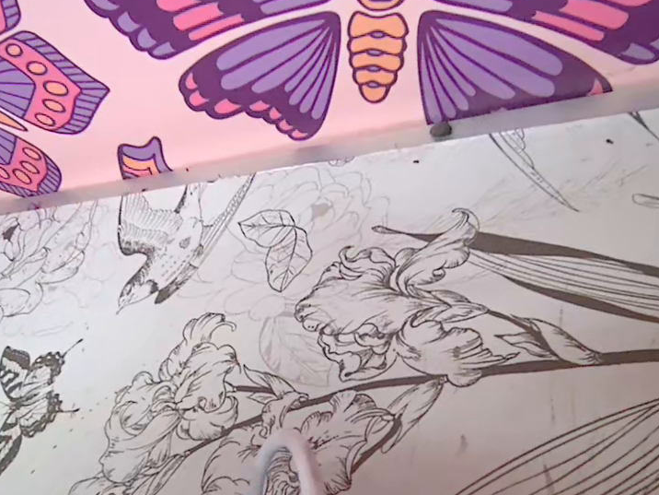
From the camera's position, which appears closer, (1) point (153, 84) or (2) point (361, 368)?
(2) point (361, 368)

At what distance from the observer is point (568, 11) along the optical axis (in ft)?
1.081

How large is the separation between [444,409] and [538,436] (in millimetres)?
40

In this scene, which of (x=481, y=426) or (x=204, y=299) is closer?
(x=481, y=426)

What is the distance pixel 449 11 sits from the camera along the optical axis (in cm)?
34.3

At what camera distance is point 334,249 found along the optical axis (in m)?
0.338

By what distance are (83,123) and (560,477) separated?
39.3 centimetres

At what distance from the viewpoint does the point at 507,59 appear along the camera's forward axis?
0.355 m

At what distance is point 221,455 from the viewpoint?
285 millimetres

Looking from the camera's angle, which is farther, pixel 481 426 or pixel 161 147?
pixel 161 147

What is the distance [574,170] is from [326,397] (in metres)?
0.156

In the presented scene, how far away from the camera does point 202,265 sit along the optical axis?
0.372 meters

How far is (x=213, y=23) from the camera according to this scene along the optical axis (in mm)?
381

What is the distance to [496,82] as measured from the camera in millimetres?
367

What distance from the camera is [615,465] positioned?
0.219 m

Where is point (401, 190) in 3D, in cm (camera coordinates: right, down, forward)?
(3.8, -2.7, 34.4)

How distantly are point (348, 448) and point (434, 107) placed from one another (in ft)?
0.680

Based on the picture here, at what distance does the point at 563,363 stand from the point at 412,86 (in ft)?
0.621

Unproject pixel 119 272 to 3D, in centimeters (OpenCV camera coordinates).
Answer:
(-13.7, 1.7, 40.1)

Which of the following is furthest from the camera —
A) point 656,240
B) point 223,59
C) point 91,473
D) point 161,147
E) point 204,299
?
point 161,147

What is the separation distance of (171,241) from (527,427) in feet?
0.813

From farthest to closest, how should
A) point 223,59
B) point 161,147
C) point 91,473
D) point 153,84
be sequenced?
point 161,147 > point 153,84 > point 223,59 > point 91,473

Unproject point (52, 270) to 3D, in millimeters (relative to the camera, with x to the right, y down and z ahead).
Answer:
(-194, 17, 431)
